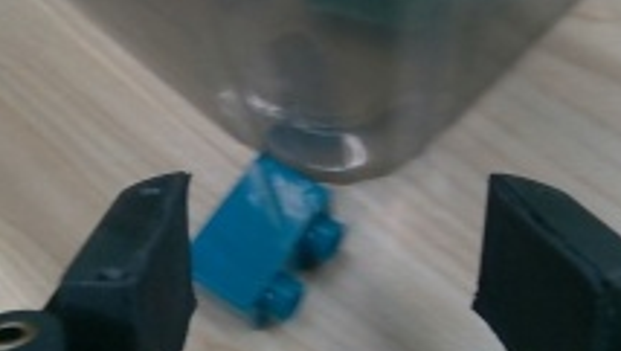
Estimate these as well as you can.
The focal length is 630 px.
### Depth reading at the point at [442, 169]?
0.151 meters

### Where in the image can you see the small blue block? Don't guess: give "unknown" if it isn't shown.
[265, 248]

